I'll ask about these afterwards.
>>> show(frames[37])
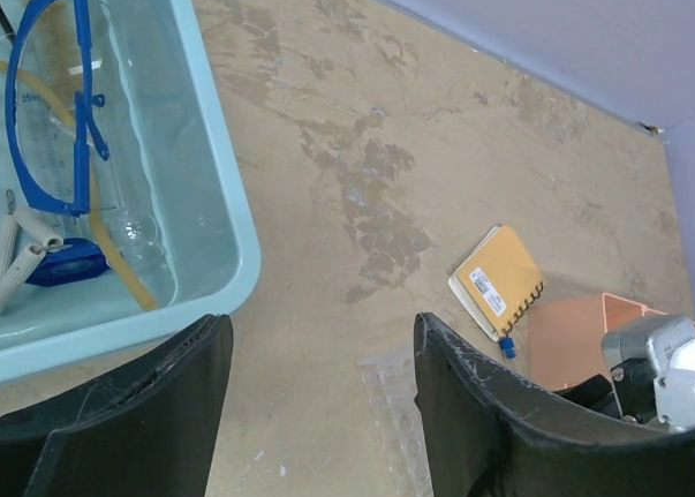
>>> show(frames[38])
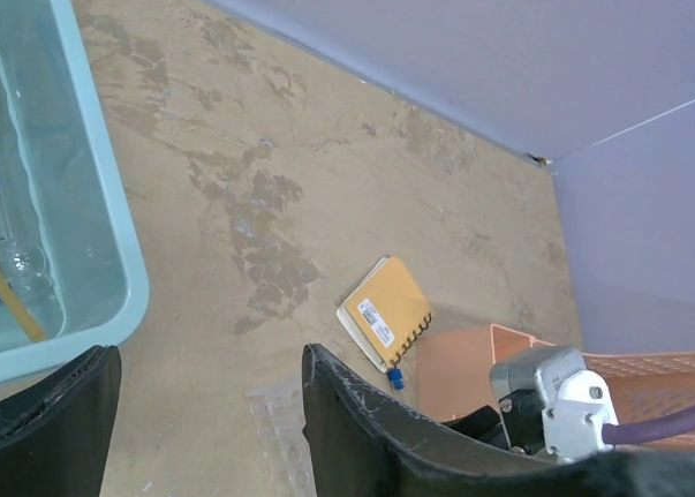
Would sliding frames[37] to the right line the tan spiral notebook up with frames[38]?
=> no
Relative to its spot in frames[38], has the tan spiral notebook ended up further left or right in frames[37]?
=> right
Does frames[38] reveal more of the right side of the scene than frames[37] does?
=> yes
